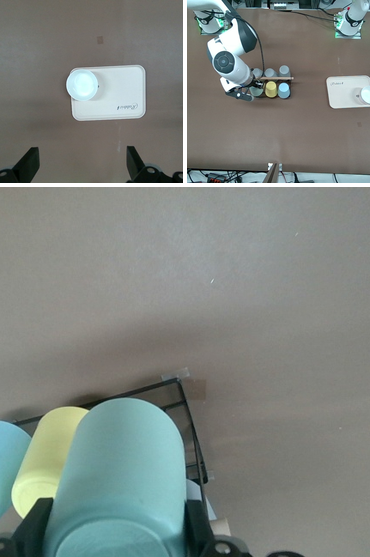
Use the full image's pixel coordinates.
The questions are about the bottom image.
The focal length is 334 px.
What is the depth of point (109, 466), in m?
0.141
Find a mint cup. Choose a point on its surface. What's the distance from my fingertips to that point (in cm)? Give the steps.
Where the fingertips would meet: pixel (122, 515), depth ≈ 16.4 cm
Mint cup: pixel (117, 498), depth ≈ 12.4 cm
Forward = object depth − fingertip depth = 12.4 − 16.4 = -4.0 cm
Right of the fingertips ≈ 0.1 cm
Down from the fingertips ≈ -2.1 cm
Distance = √(forward² + right² + down²) = √((-4.0)² + 0.1² + (-2.1)²) = 4.5 cm
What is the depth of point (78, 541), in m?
0.121
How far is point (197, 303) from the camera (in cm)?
34.1
